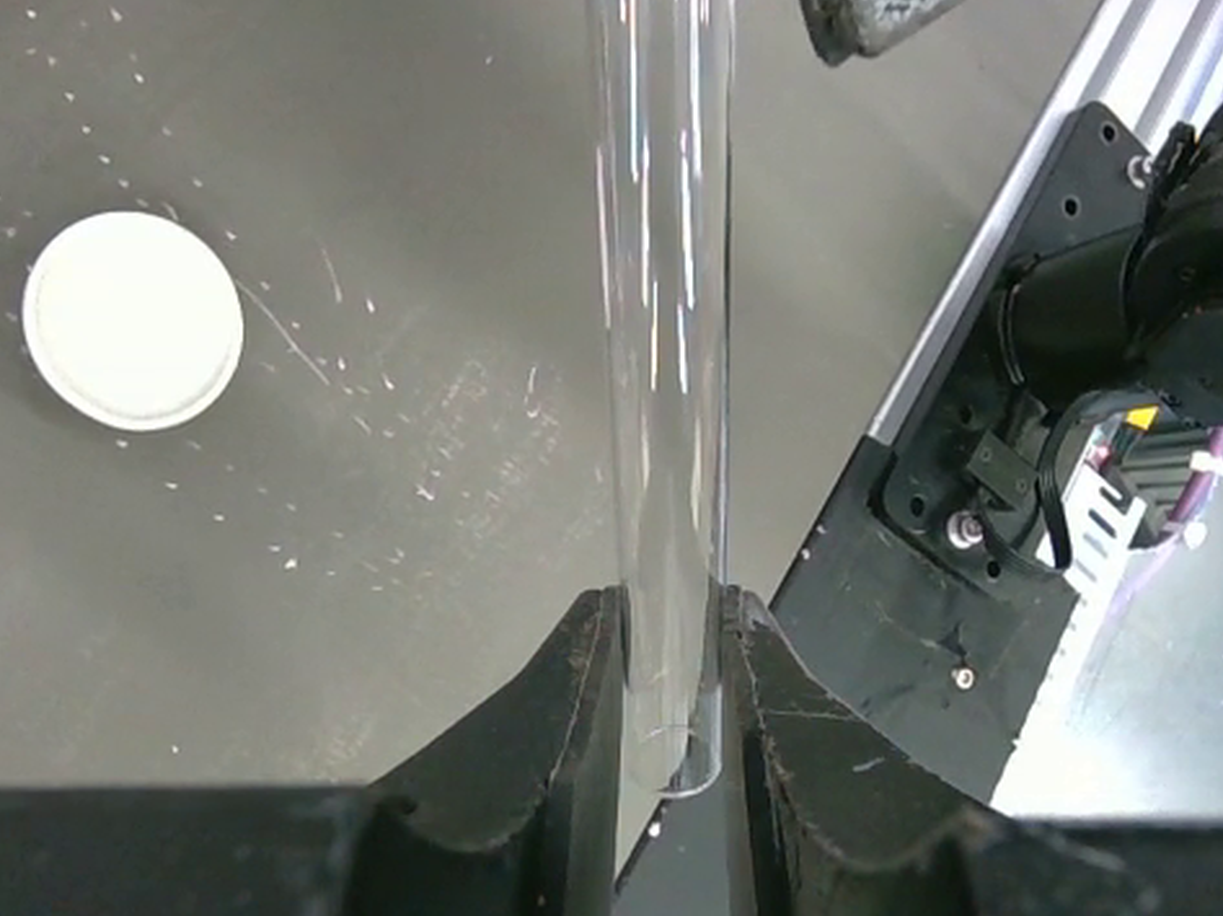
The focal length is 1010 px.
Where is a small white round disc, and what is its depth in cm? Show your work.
Location: (130, 304)
Edges: (24, 322), (241, 322)
Span in pixels = 241 - 24 = 217 px
Actual span ≈ 5.0 cm
Depth = focal length · actual span / span in pixels = 1010 · 5.0 / 217 = 23.3 cm
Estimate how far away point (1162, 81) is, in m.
0.43
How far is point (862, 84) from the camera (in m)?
0.37
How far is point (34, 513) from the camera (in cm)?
24.9
